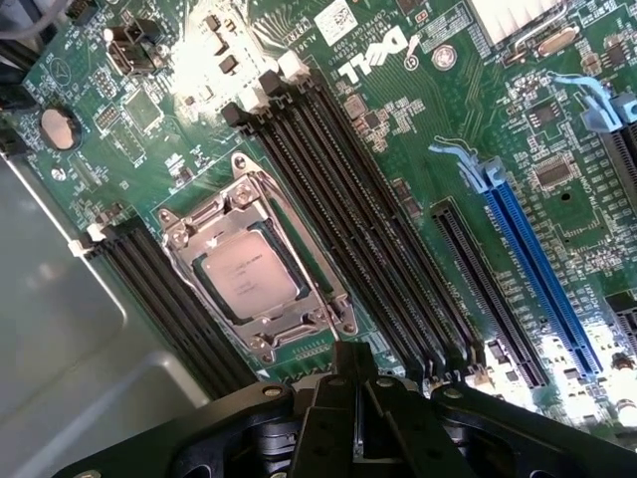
[request] Tell me the distance between the camera and the spot at pixel (414, 221).
[a] 0.162 m
[b] 0.227 m
[reply] [a]
[request] What's the camera depth reading for the spot at pixel (321, 71)?
[a] 0.019 m
[b] 0.076 m
[c] 0.038 m
[d] 0.150 m
[reply] [d]
[request] Estimate the camera's range to the spot at pixel (242, 110).
[a] 0.264 m
[b] 0.103 m
[c] 0.165 m
[d] 0.065 m
[reply] [c]
